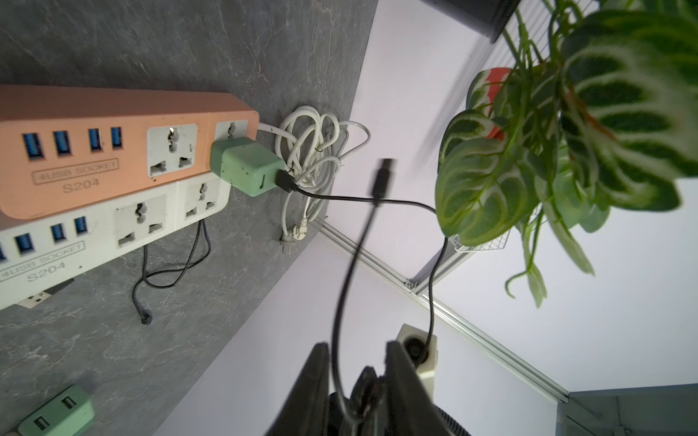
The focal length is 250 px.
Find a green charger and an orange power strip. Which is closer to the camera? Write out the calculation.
Green charger: at (248, 166), depth ≈ 19.0 cm
Orange power strip: at (113, 151), depth ≈ 13.6 cm
Comparison: 13.6 < 19.0
Answer: orange power strip
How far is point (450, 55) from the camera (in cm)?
41.7
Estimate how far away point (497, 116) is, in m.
0.14
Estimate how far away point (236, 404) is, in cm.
60.8
